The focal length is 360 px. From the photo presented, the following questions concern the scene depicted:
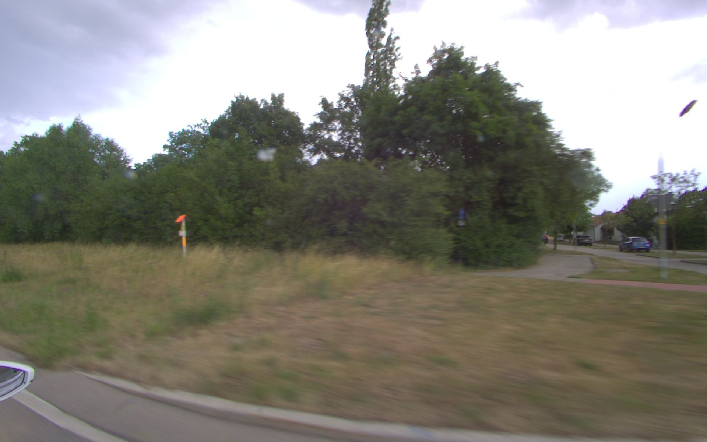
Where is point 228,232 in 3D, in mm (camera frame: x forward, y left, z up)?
(18140, 6270, -232)

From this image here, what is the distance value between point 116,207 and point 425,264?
792 inches

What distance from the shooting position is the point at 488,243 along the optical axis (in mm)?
17743

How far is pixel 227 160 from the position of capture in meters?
20.0

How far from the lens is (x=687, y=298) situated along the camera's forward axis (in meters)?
8.52

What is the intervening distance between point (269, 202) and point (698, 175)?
3190 centimetres

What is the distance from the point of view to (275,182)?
56.0ft

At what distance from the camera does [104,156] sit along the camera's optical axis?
100 ft

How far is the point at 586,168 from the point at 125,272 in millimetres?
19394

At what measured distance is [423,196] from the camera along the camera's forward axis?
1397 centimetres

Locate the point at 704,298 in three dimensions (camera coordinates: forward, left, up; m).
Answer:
(8.48, -8.22, -1.59)

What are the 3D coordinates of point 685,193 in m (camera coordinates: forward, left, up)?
(27.04, -24.78, 2.48)

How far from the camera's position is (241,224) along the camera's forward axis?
1881 cm

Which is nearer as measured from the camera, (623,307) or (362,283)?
(623,307)

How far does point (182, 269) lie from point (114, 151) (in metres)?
26.3

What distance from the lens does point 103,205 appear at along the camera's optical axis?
22.3m

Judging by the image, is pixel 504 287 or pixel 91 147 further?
pixel 91 147

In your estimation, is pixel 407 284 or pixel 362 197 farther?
pixel 362 197

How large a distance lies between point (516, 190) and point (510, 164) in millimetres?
1270

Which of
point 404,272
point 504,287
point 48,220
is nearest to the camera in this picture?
point 504,287

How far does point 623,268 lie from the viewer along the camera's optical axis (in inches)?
686

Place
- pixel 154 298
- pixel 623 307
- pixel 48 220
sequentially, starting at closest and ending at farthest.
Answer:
pixel 623 307 → pixel 154 298 → pixel 48 220

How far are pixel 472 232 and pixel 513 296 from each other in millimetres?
10462
